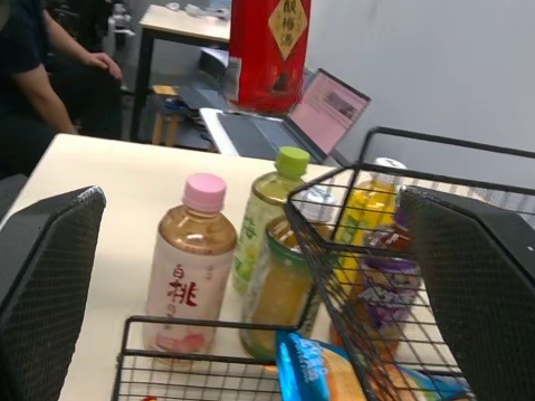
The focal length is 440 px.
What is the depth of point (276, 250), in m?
0.340
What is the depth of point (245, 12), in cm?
29.6
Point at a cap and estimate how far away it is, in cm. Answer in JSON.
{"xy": [204, 190], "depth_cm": 31.1}
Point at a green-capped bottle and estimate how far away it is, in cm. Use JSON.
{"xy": [271, 188], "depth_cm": 40.5}
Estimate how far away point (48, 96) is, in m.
1.221
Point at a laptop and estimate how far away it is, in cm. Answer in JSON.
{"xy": [332, 106], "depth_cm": 119.1}
